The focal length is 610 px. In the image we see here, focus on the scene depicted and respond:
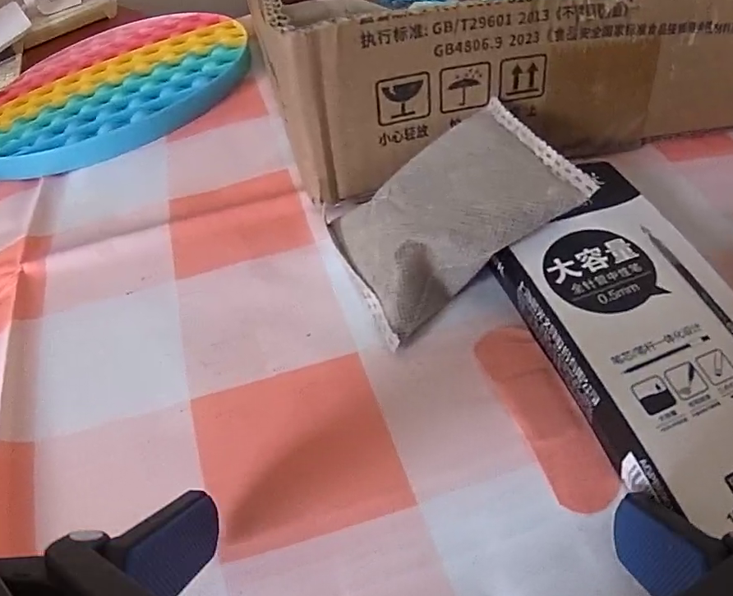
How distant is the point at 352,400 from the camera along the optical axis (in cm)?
18.2

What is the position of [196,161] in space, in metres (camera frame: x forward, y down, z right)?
(0.286, -0.067, -0.083)

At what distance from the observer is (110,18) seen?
68.0 cm

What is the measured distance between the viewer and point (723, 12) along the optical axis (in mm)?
219

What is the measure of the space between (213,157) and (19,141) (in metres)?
0.13

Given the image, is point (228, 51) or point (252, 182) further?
point (228, 51)

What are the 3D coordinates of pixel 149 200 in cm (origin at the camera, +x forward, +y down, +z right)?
(26.6, -4.5, -9.9)

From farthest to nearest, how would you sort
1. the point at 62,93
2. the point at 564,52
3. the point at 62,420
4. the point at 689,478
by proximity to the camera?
the point at 62,93 → the point at 564,52 → the point at 62,420 → the point at 689,478

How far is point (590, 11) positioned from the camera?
20.9 cm

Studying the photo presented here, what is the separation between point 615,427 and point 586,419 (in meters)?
0.02

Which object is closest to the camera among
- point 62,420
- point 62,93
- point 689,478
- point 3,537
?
point 689,478

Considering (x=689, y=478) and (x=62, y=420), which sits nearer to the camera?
(x=689, y=478)

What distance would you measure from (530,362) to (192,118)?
0.762 ft

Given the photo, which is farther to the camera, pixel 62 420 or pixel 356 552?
pixel 62 420

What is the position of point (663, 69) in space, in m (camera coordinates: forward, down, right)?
(0.235, -0.104, 0.128)

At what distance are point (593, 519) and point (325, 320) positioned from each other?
4.24 inches

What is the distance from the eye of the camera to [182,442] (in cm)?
17.5

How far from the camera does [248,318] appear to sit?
209mm

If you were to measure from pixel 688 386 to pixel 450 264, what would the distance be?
8.2 cm

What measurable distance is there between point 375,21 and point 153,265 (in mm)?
124

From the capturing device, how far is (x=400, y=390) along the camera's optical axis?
18.3 centimetres

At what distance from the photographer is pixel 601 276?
0.589 ft

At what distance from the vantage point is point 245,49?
0.35 meters
